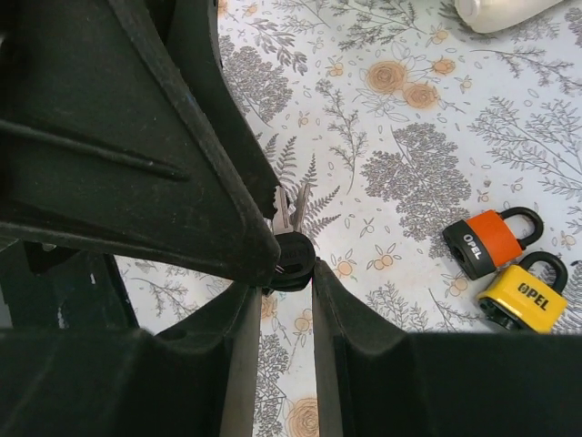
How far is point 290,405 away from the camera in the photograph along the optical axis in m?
0.291

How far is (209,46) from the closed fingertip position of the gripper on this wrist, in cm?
10.6

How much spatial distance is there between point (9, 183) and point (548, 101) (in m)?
0.388

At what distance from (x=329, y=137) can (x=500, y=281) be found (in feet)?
0.643

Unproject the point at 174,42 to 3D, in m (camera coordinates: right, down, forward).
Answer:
(-0.053, -0.082, 0.161)

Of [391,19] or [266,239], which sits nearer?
[266,239]

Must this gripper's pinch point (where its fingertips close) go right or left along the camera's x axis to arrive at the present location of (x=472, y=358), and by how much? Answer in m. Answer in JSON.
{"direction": "right", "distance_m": 0.018}

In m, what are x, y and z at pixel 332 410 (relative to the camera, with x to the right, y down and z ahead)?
(0.009, 0.042, 0.079)

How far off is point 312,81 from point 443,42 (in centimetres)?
13.6

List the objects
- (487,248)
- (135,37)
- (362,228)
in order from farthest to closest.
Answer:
(362,228), (487,248), (135,37)

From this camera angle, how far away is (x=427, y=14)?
36.9cm

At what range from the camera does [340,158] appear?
0.344 meters

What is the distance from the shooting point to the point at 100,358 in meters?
0.032

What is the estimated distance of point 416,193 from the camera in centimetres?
31.8

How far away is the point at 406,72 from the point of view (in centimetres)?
35.5

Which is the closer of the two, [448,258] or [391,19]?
[448,258]

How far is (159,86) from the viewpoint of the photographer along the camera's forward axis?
0.267 ft

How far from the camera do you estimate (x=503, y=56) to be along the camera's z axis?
33.7cm

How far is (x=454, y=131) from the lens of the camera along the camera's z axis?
1.070ft

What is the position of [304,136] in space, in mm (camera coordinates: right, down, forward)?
(13, -87, 360)

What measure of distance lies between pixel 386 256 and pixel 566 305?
0.424 ft

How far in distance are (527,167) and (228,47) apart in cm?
33.8

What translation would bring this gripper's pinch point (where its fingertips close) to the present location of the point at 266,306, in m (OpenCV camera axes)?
(-0.020, 0.056, 0.170)

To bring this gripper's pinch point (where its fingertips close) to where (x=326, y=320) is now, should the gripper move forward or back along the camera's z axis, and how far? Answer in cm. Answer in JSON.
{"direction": "back", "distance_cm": 5.7}

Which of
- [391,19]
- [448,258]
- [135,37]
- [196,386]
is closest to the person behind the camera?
[196,386]

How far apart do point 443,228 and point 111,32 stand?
28.5cm

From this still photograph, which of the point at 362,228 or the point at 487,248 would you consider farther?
the point at 362,228
